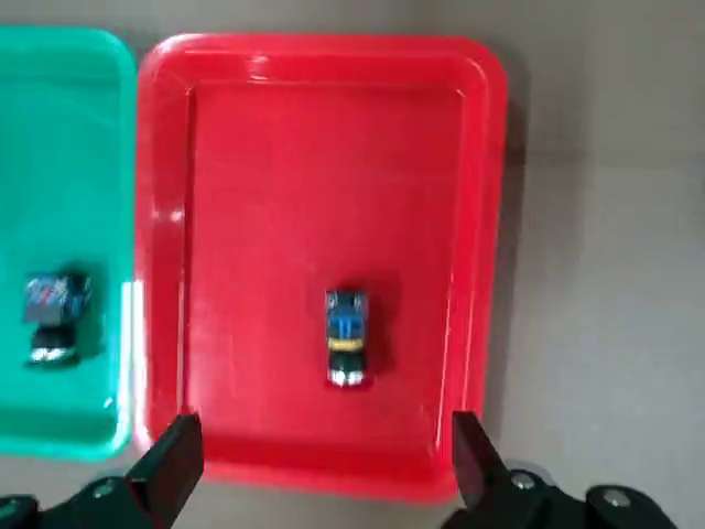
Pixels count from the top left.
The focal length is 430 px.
How far forward, along the gripper's axis, is the green tray @ (x=67, y=79) from the tips of the jaws? I need it in centimetres. Digits only. 21.1
Which way, and how far, should the hand shift sideways to be centered on the green tray @ (x=67, y=79)? I need it in centimetres. 22.5 left
in my own camera frame should I move up or down so I'm pointing straight at the green tray @ (x=67, y=79) up
